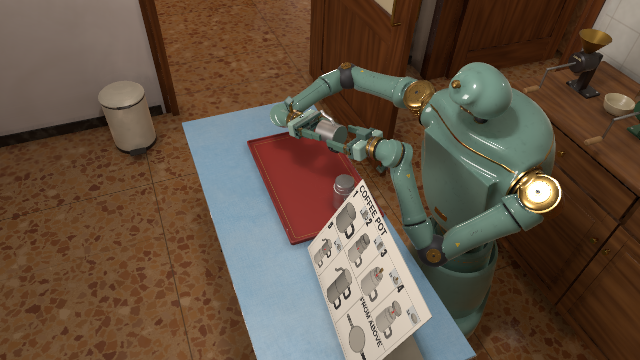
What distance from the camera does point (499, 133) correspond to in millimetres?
1240

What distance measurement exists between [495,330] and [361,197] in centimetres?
127.6

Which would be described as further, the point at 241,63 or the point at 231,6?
the point at 231,6

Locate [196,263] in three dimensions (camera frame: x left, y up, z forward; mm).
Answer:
(612, -413, 2306)

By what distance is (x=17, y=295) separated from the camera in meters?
2.149

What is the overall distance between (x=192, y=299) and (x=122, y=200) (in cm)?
77.9

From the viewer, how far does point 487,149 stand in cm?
124.2

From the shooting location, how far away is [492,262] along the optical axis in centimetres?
173.0

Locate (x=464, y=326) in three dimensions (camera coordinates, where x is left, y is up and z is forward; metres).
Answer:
(-0.573, -0.581, 1.845)

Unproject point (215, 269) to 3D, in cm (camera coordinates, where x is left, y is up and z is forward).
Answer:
(51.3, -43.9, 228.6)

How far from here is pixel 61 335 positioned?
6.640 feet

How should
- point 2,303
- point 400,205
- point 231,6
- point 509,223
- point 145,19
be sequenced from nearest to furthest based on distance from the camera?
point 509,223
point 400,205
point 2,303
point 145,19
point 231,6

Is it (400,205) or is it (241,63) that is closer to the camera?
(400,205)

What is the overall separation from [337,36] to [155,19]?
1.046 m

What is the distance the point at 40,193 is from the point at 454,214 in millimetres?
2266

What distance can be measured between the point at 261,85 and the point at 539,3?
207.8cm

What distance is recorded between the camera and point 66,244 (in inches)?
92.73

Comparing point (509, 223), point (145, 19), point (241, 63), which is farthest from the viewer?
point (241, 63)

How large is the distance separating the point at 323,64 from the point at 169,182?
126.3 cm

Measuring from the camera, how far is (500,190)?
1.279m

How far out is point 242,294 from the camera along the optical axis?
4.269ft

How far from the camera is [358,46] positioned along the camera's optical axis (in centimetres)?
258.1

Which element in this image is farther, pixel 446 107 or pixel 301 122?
pixel 301 122
